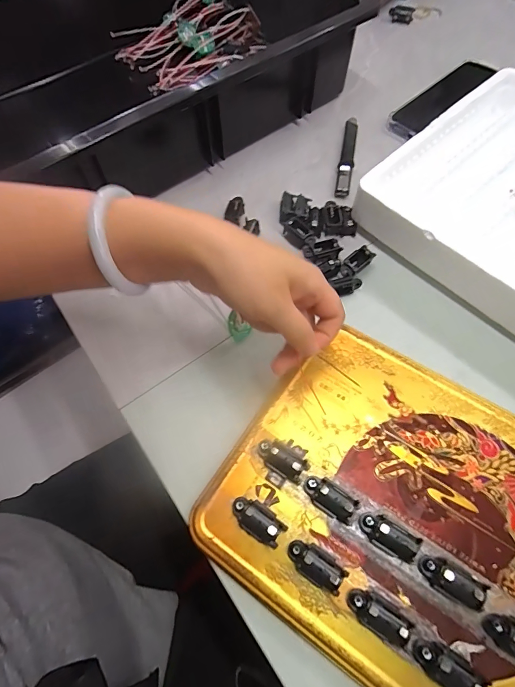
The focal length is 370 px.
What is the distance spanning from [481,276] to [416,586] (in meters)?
0.227

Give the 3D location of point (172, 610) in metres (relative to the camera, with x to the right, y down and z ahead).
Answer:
(-0.086, 0.270, 0.375)

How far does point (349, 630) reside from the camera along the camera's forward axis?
21.2 cm

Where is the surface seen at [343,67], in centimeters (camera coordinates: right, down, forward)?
(10.0, -32.1, 43.0)

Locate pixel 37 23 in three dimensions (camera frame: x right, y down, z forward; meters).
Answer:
(-0.267, -0.388, 0.448)

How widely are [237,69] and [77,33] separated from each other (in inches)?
11.65

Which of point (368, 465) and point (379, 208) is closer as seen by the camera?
point (368, 465)

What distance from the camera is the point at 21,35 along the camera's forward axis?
0.449m

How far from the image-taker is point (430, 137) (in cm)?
35.5

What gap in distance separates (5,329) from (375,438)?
2.988 ft

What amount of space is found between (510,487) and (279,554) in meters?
0.157

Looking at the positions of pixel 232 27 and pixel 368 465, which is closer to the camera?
pixel 368 465

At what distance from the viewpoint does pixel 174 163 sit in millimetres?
427

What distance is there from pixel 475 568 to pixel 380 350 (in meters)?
0.152

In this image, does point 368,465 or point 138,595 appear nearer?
point 368,465

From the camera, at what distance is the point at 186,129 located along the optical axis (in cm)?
38.9

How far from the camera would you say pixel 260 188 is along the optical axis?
1.290 ft

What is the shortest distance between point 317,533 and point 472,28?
66.5 centimetres

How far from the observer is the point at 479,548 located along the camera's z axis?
0.229m

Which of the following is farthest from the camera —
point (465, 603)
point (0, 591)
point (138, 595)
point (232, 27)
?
point (232, 27)

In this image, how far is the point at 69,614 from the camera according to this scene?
1.001ft

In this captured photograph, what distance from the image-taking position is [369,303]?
33.0cm

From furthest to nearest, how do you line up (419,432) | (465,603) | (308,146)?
(308,146)
(419,432)
(465,603)
